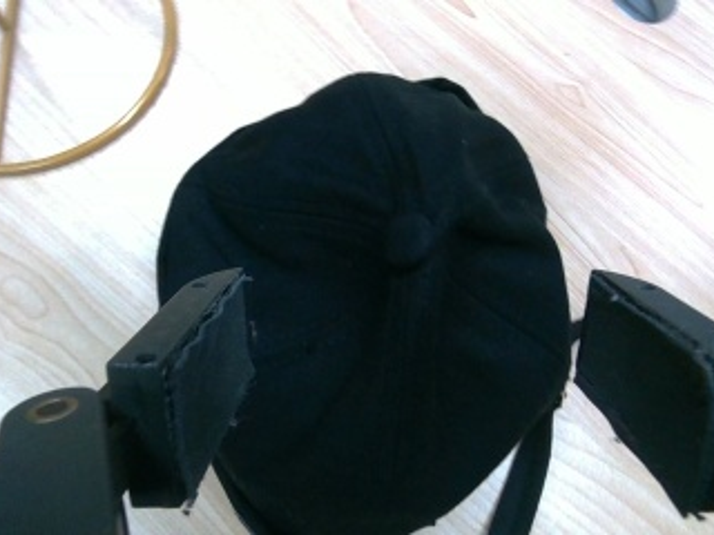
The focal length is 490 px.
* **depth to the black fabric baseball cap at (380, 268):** 15.3 cm.
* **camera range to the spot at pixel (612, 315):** 8.4 cm.
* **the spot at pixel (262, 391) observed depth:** 16.2 cm.
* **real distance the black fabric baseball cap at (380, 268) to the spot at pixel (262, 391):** 5.7 cm.
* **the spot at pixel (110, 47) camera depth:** 25.4 cm.
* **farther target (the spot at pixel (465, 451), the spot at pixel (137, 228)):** The spot at pixel (137, 228).
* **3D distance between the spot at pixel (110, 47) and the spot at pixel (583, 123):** 26.5 cm.
